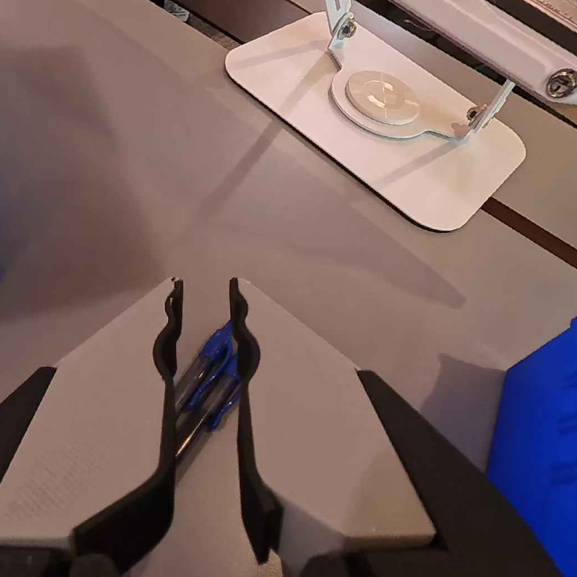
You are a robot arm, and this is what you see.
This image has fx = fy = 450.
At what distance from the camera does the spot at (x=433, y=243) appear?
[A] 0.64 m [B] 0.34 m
B
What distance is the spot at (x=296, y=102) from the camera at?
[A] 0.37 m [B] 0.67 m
A
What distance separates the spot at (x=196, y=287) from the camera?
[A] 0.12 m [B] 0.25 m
B
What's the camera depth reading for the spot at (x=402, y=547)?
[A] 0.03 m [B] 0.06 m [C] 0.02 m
B
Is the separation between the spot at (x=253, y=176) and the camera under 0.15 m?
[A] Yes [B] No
B
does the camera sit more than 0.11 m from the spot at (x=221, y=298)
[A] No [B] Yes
B
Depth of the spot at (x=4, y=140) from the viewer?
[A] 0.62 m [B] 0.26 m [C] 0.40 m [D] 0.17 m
B
